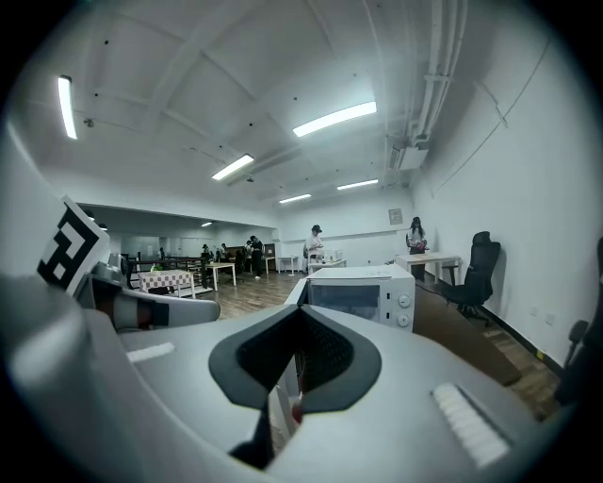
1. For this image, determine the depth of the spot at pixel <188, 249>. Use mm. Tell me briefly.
The spot at pixel <188, 249> lies at roughly 5221 mm from the camera.
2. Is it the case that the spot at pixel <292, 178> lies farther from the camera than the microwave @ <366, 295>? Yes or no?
yes
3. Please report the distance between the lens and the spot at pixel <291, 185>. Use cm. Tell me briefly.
From the viewpoint of this photo, the spot at pixel <291, 185> is 505 cm away.
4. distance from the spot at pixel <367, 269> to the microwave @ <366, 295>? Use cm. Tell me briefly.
The distance of the spot at pixel <367, 269> from the microwave @ <366, 295> is about 14 cm.
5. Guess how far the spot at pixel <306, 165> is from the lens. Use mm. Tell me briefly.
The spot at pixel <306, 165> is at a depth of 3848 mm.
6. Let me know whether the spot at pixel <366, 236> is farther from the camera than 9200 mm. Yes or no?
no
